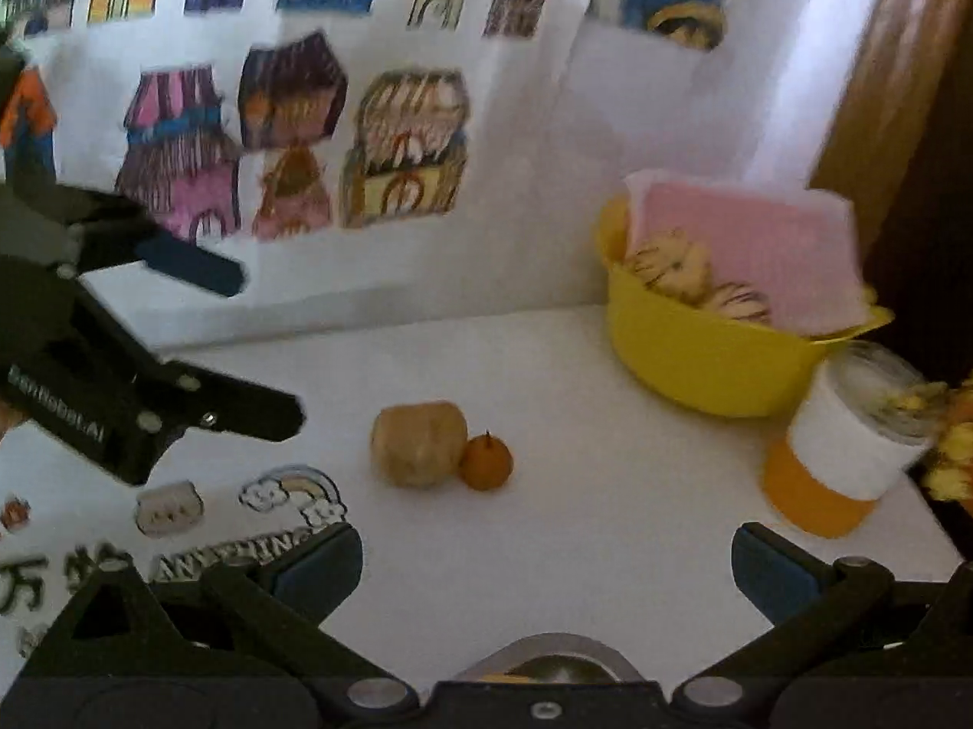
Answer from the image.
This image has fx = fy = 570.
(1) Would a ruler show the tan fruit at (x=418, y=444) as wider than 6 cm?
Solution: no
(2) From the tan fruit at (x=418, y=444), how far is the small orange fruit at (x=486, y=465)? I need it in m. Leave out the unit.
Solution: 0.042
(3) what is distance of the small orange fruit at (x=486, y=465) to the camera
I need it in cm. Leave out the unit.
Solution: 29.7
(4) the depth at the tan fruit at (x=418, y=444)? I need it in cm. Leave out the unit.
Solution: 27.1
